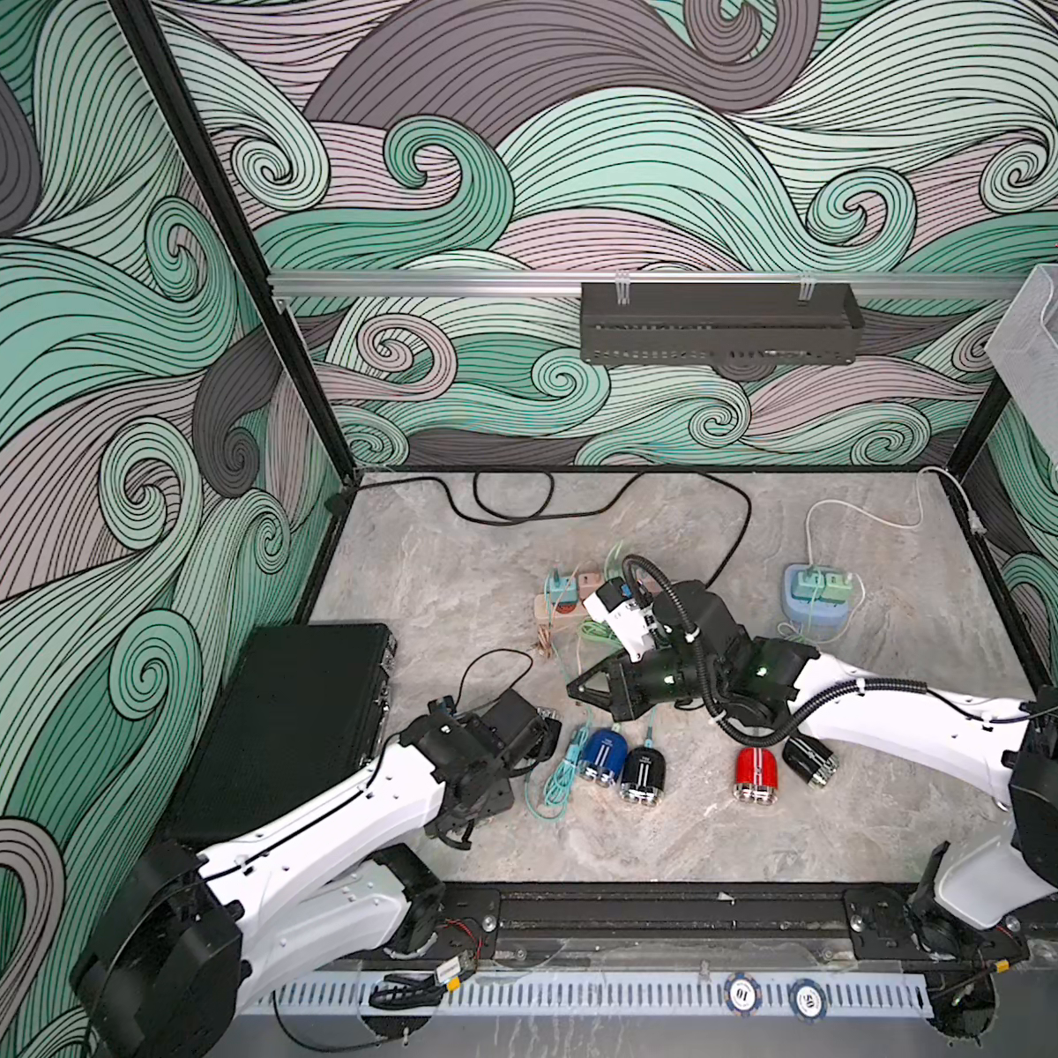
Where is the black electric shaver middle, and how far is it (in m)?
(644, 776), 0.835 m
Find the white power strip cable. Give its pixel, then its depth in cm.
(979, 525), 118.9 cm
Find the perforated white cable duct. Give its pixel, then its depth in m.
(689, 994), 0.713 m
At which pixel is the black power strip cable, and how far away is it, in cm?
(517, 496), 120.3 cm
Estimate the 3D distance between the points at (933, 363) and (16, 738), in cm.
130.7
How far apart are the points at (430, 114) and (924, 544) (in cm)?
100.4
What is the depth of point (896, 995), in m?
0.712
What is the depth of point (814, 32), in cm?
75.0
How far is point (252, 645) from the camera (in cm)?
92.6
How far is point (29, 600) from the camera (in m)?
0.610
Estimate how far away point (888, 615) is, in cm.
102.9
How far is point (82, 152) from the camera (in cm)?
67.0
